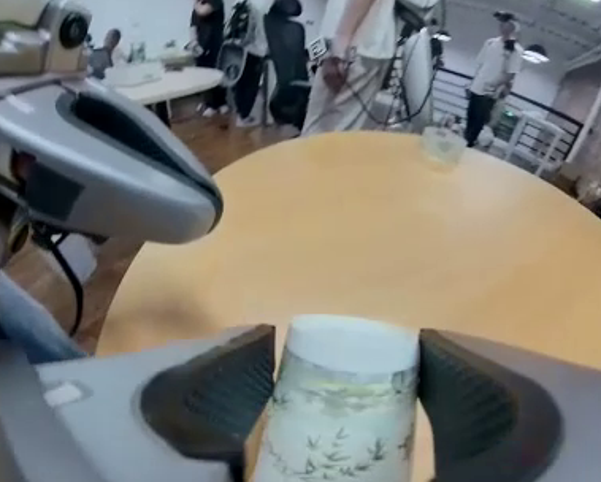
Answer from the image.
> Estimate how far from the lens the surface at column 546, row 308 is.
Around 7.9 in
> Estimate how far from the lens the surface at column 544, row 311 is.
Around 7.8 in
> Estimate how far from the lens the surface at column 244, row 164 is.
Around 15.7 in
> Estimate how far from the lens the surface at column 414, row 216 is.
Around 12.7 in
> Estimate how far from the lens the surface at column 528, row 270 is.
Around 9.7 in
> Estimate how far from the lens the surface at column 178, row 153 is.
Around 4.4 in
